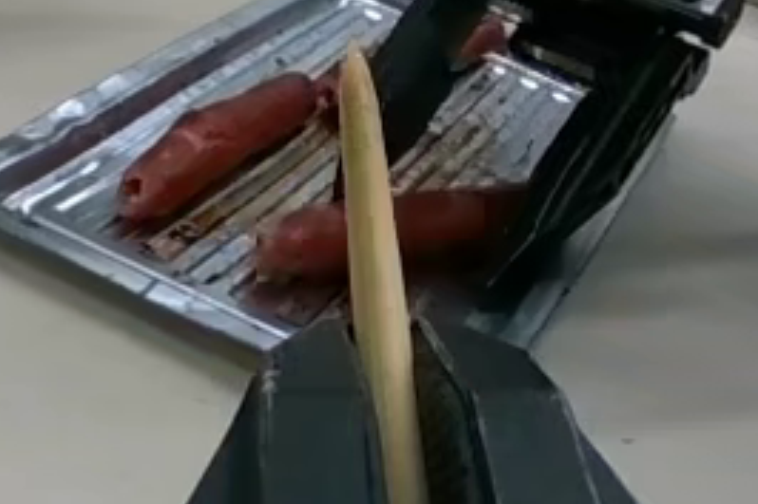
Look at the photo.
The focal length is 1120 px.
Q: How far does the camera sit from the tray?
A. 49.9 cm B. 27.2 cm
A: B.
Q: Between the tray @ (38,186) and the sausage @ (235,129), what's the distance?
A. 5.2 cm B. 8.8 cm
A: A.
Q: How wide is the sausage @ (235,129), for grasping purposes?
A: 1.8 cm
